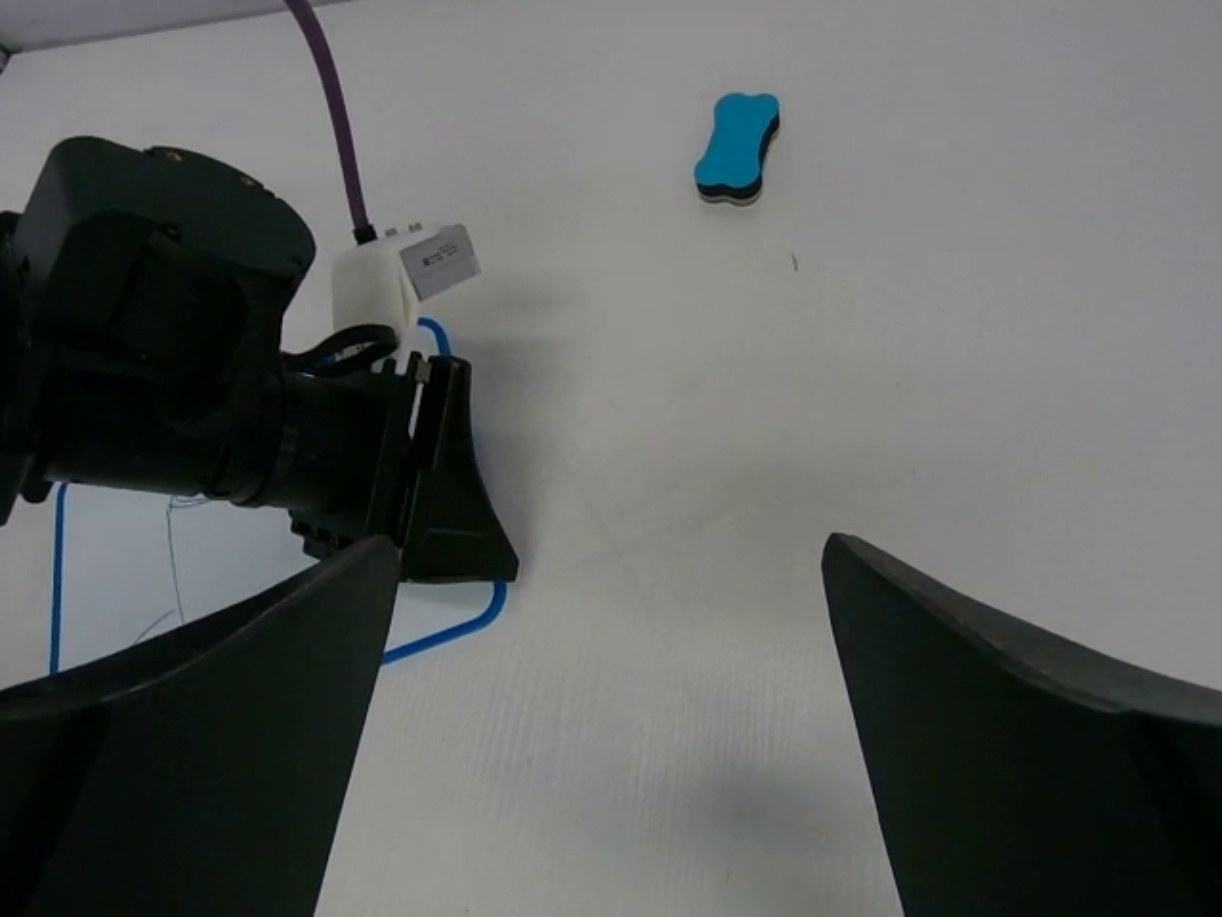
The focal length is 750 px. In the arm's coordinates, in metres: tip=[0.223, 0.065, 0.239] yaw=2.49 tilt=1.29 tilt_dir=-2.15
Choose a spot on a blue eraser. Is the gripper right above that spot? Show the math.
Blue eraser: at (745, 119)
Where the gripper would land: (732, 688)
Error right in the image: about 0.032 m
Error up in the image: about 0.336 m
Image right, in the arm's axes = (cos(yaw), sin(yaw)) = (cos(2.49), sin(2.49)) = (-0.795, 0.606)
Image up, in the arm's axes = (-sin(yaw), cos(yaw)) = (-0.606, -0.795)
Move = error right * image right + error up * image up = 0.032 * (-0.795, 0.606) + 0.336 * (-0.606, -0.795) = (-0.229, -0.248) m
Target = tip + move = (0.223, 0.065) + (-0.229, -0.248) = (-0.006, -0.183) m
Length of the move = sqrt((-0.229)^2 + (-0.248)^2) = 0.338 m
Lined up (within 0.02 m)? 0.338 >= 0.02, so no
